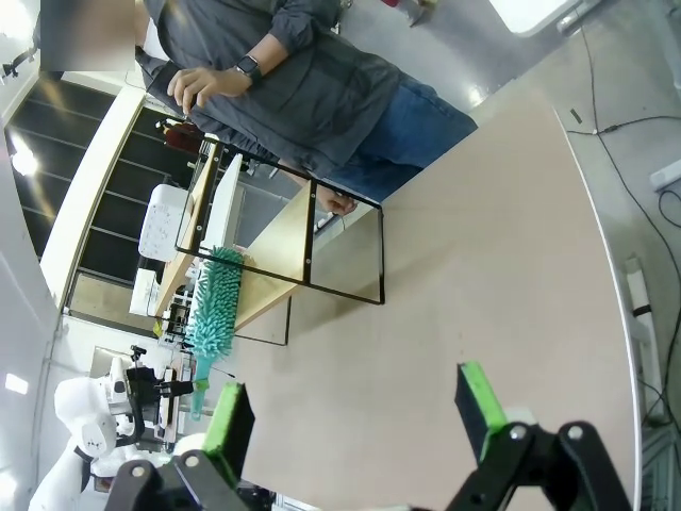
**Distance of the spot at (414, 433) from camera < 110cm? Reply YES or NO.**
YES

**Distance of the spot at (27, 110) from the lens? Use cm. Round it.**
442

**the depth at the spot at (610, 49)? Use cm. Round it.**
114

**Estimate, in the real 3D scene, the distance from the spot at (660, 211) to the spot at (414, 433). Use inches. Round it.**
44

